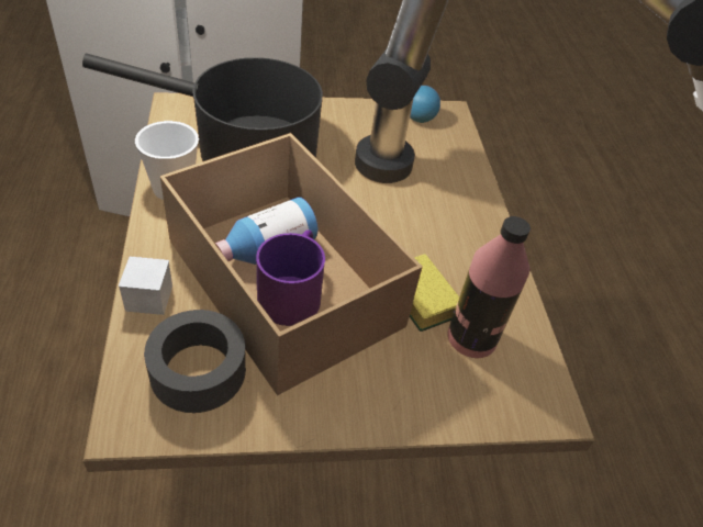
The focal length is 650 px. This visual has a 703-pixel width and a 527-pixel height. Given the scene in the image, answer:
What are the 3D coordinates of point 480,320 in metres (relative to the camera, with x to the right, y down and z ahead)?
(0.156, 0.068, 0.785)

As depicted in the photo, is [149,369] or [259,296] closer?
[149,369]

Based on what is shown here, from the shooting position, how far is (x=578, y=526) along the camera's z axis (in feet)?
5.301

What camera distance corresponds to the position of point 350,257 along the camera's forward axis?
2.988 ft

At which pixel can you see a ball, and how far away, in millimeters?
(425,104), 1140 millimeters

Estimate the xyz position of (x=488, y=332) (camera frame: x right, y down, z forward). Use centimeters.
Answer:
(16.8, 8.5, 79.9)

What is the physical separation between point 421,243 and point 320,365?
282mm

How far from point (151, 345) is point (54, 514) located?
1016 mm

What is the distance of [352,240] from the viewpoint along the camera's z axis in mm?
890

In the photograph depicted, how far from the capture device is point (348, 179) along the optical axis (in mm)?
1059

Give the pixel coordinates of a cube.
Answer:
(146, 286)

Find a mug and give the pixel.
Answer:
(290, 266)

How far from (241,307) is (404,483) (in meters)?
1.054

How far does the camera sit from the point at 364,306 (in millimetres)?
755

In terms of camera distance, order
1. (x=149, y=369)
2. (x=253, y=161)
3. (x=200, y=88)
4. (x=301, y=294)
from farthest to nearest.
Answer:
(x=200, y=88) → (x=253, y=161) → (x=301, y=294) → (x=149, y=369)

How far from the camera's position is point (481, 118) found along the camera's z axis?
2.804 metres

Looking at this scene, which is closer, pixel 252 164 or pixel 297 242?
pixel 297 242

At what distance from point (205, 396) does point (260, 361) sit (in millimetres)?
81

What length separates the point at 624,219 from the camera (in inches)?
96.01

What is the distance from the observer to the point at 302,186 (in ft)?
3.124
